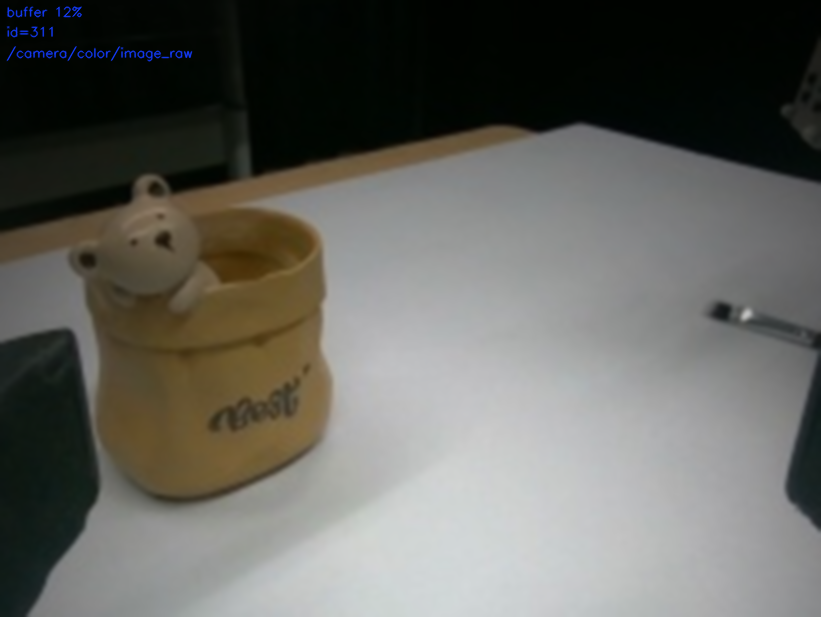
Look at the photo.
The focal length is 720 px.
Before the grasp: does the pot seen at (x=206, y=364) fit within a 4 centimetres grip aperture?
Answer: No.
